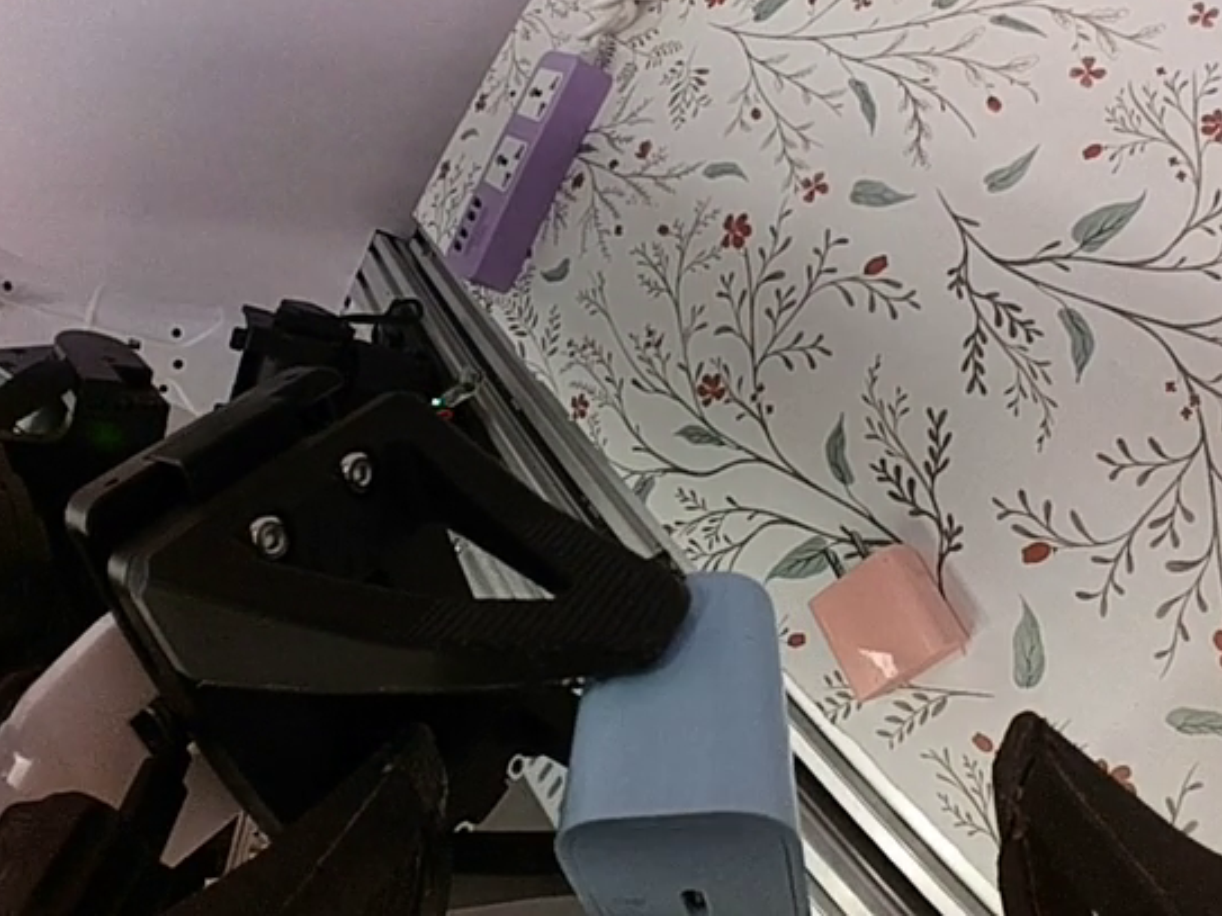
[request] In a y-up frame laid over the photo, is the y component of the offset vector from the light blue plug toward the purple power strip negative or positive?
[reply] positive
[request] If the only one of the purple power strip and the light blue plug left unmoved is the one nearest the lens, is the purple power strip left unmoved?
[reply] no
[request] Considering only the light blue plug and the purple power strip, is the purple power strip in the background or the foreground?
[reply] the background
